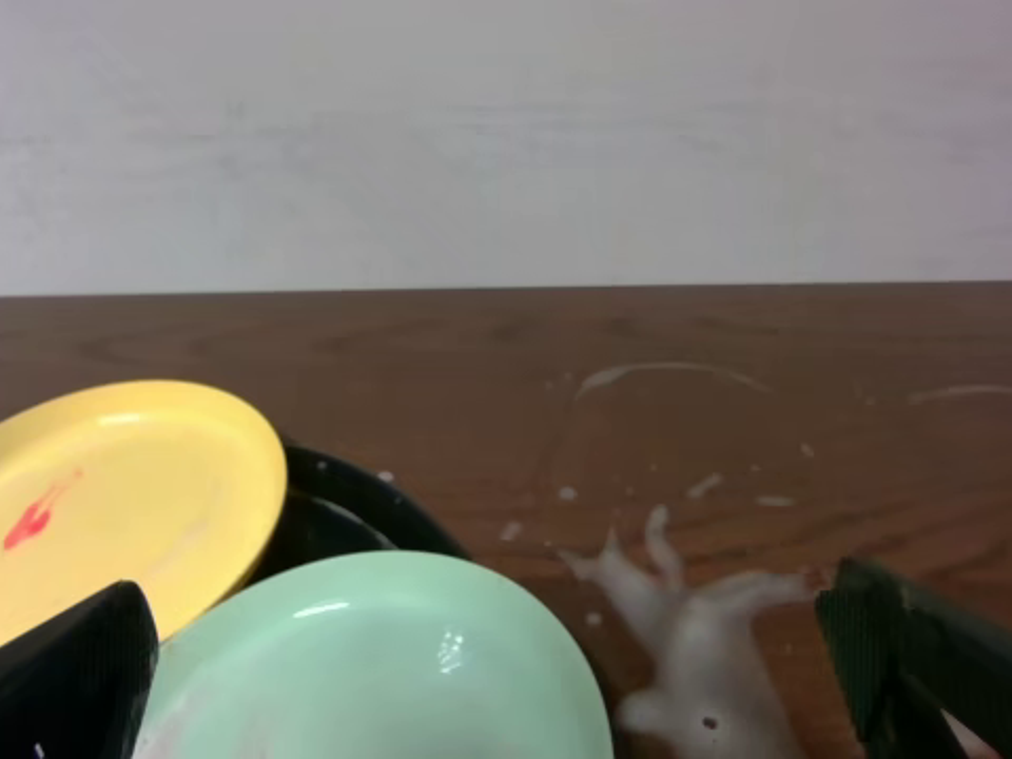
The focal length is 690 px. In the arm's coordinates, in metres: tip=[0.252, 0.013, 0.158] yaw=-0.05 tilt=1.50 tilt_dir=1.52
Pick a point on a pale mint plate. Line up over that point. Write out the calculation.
Pale mint plate: at (384, 654)
Going straight down, the gripper lands: below the picture
Gap right in the picture ≈ -0.039 m
Gap up in the picture ≈ 0.121 m
Picture right, in the arm's axes = (cos(yaw), sin(yaw)) = (cos(-0.05), sin(-0.05)) = (0.999, -0.050)
Picture up, in the arm's axes = (-sin(yaw), cos(yaw)) = (0.050, 0.999)
Move = gap right × picture right + gap up × picture up = -0.039 × (0.999, -0.050) + 0.121 × (0.050, 0.999) = (-0.033, 0.123) m
Goal = tip + move = (0.252, 0.013) + (-0.033, 0.123) = (0.219, 0.136) m
Distance to move = √((-0.033)² + 0.123²) = 0.127 m
Lined up before moving (within 0.02 m)? 0.127 ≥ 0.02, so no
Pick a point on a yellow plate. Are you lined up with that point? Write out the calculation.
Yellow plate: at (119, 485)
Going straight down, the gripper lands: below the picture
Gap right in the picture ≈ -0.192 m
Gap up in the picture ≈ 0.223 m
Picture right, in the arm's axes = (cos(yaw), sin(yaw)) = (cos(-0.05), sin(-0.05)) = (0.999, -0.050)
Picture up, in the arm's axes = (-sin(yaw), cos(yaw)) = (0.050, 0.999)
Move = gap right × picture right + gap up × picture up = -0.192 × (0.999, -0.050) + 0.223 × (0.050, 0.999) = (-0.181, 0.232) m
Goal = tip + move = (0.252, 0.013) + (-0.181, 0.232) = (0.071, 0.245) m
Distance to move = √((-0.181)² + 0.232²) = 0.294 m
Lined up (within 0.02 m)? 0.294 ≥ 0.02, so no
